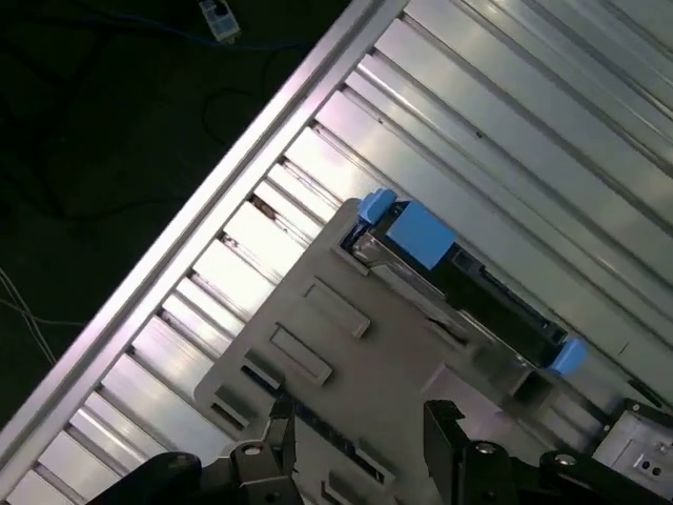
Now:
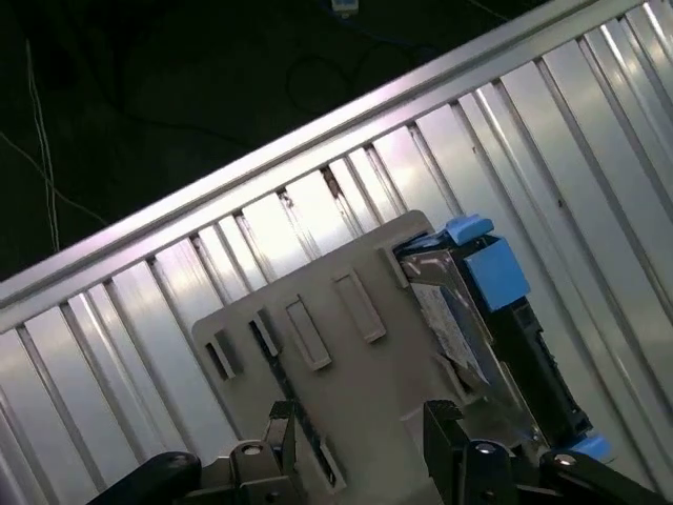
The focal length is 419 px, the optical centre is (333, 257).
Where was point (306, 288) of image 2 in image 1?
[281, 314]
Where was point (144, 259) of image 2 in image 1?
[124, 351]
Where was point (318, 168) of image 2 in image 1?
[245, 200]
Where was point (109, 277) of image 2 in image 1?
[99, 382]
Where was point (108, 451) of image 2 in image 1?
out of view
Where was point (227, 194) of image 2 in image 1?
[176, 257]
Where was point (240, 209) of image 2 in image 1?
[191, 268]
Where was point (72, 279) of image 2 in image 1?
[64, 399]
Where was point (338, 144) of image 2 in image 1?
[254, 169]
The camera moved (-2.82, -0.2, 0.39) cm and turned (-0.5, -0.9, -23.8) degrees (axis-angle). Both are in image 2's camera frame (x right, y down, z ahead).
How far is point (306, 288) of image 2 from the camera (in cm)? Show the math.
Same point in image 1: (281, 314)
Lens distortion: small
Without the rotation = (281, 314) rotated by (0.5, 0.9, 23.8) degrees = (270, 286)
Parallax in x = 270 - 306 = -36 px
Pixels from centre = 270 - 333 = -63 px
Depth = (focal length * move right - pixels from centre * move ahead) / parallax = (419 * (-2.82) - (-63) * 0.39) / (-36) = (-1181.58 - (-24.57)) / (-36) = -1157.01 / (-36) = 32.1 cm
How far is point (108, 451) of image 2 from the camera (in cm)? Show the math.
Same point in image 1: out of view, so can't triangulate
Depth by eye ≈ 33.3 cm
